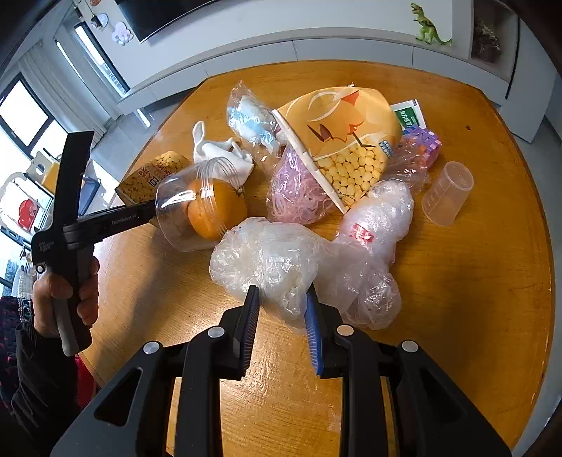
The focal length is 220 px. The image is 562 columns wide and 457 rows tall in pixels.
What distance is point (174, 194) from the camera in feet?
0.59

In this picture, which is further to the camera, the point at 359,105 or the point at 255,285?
the point at 359,105

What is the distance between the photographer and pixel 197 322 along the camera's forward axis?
7.40 inches

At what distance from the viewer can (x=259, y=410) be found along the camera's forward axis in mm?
142

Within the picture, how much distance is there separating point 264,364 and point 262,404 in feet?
0.13

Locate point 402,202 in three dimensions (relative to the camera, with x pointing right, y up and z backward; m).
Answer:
(0.088, 0.024, -0.138)

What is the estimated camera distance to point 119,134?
2.08 metres

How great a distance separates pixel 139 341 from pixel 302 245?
235 mm

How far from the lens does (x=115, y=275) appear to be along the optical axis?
24.9 cm

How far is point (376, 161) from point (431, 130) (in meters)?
0.15

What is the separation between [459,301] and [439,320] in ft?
0.08

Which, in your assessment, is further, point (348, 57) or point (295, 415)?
point (348, 57)

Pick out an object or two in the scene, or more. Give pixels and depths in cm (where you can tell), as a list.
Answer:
- crumpled clear plastic bag [267, 257]
- orange [200, 209]: 17.5 cm

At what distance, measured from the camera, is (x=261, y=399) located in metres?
0.15

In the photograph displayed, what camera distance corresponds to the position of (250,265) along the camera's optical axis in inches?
4.53

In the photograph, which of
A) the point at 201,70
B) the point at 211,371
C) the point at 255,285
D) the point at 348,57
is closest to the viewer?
the point at 211,371

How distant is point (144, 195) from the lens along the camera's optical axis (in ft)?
0.67

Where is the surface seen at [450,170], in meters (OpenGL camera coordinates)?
(0.151, 0.058, -0.142)
